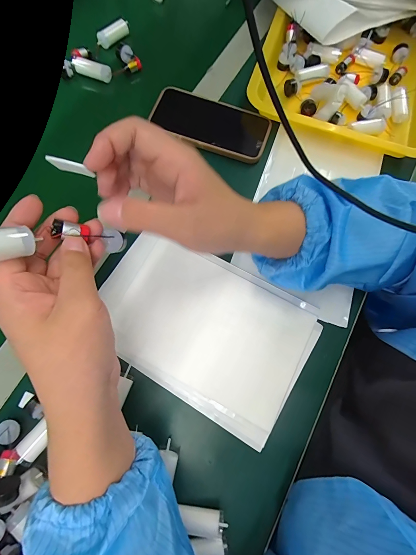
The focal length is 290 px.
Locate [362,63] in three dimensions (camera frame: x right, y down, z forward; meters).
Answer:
(0.235, -0.326, 0.442)

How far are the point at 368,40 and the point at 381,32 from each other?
63 millimetres

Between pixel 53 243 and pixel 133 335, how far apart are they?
0.132 metres

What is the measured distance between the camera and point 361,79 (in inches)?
16.89

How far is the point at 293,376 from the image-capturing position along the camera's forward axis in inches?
12.42

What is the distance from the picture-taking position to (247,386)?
311 millimetres

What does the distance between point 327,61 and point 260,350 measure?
0.445 metres

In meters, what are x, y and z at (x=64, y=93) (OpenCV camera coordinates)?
(-0.221, -0.283, 0.447)

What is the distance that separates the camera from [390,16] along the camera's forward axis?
0.427 m

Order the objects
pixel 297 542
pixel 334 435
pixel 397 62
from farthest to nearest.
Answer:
pixel 397 62 → pixel 334 435 → pixel 297 542

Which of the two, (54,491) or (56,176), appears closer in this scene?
(54,491)

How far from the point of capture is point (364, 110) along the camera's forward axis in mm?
412

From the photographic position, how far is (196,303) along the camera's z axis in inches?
13.21

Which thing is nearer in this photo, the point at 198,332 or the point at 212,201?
the point at 212,201

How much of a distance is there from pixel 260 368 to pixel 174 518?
152mm

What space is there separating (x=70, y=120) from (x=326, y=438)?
0.555 m

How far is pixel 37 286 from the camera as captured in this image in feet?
0.670

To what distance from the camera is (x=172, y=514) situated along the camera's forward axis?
0.223 metres

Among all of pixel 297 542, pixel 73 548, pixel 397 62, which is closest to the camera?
pixel 73 548

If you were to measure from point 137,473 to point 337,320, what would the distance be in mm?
256

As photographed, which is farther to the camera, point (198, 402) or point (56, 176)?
point (56, 176)

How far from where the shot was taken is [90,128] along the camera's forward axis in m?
0.473

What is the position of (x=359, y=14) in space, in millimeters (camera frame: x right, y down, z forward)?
(214, -371, 411)
